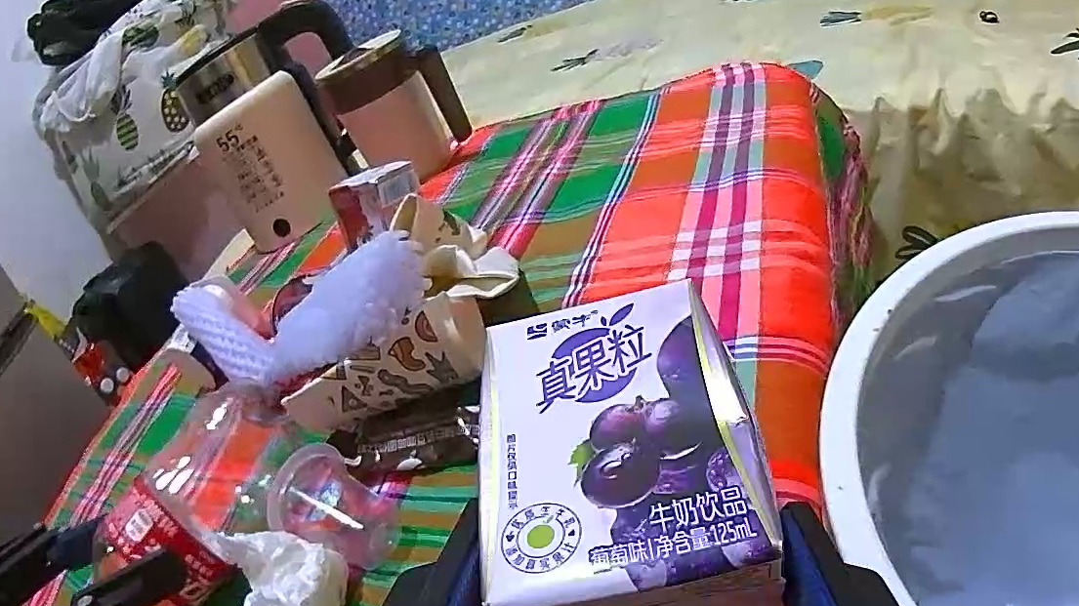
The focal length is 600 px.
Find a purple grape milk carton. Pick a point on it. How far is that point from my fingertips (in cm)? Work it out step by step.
Where the fingertips would meet: pixel (635, 532), depth ≈ 12.9 cm
Purple grape milk carton: pixel (629, 513), depth ≈ 9.9 cm
Ahead = object depth - fingertip depth = 9.9 - 12.9 = -3.0 cm
Right of the fingertips ≈ -0.1 cm
Down from the fingertips ≈ -1.2 cm
Total distance = sqrt(ahead^2 + right^2 + down^2) = sqrt((-3.0)^2 + (-0.1)^2 + (-1.2)^2) = 3.2 cm
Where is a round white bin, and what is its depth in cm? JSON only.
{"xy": [890, 338], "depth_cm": 21.5}
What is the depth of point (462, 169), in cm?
48.3
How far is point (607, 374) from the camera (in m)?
0.120
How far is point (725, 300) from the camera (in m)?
0.252
